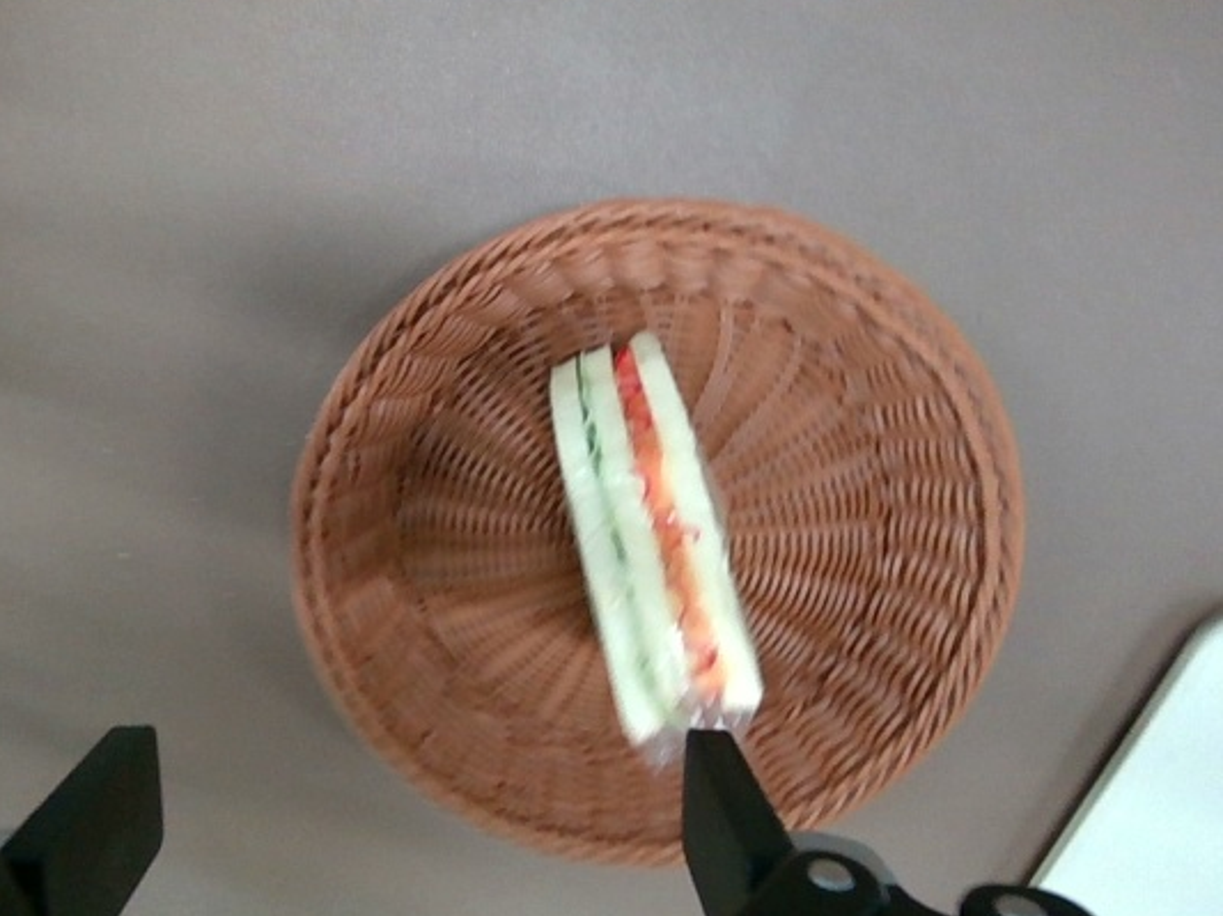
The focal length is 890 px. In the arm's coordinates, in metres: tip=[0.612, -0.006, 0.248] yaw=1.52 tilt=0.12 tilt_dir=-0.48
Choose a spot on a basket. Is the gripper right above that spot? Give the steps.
Basket: pixel (847, 414)
Going straight down, the gripper lands at: (490, 431)
Offset right in the picture ≈ 0.154 m
Offset up in the picture ≈ 0.007 m
Picture right, in the arm's axes = (cos(yaw), sin(yaw)) = (cos(1.52), sin(1.52)) = (0.051, 0.999)
Picture up, in the arm's axes = (-sin(yaw), cos(yaw)) = (-0.999, 0.051)
Move = offset right × picture right + offset up × picture up = 0.154 × (0.051, 0.999) + 0.007 × (-0.999, 0.051) = (0.001, 0.154) m
New position = tip + move = (0.612, -0.006) + (0.001, 0.154) = (0.613, 0.148) m
Length of the move = √(0.001² + 0.154²) = 0.154 m
Lined up (within 0.02 m)? 0.154 ≥ 0.02, so no
